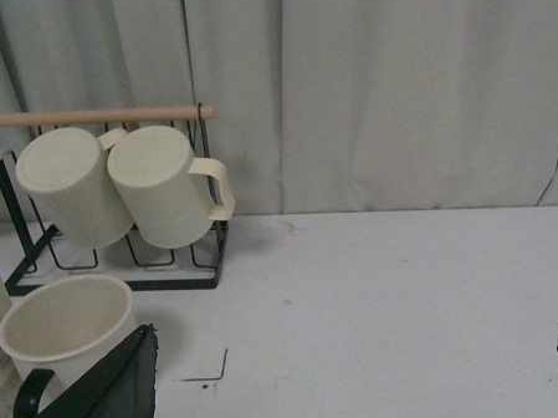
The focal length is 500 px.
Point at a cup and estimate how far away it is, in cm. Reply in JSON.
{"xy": [155, 172], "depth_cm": 42.9}
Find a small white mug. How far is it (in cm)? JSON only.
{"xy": [65, 325], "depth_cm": 40.7}
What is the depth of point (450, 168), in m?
0.61
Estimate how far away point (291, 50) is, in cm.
51.4
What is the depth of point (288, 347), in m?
0.45
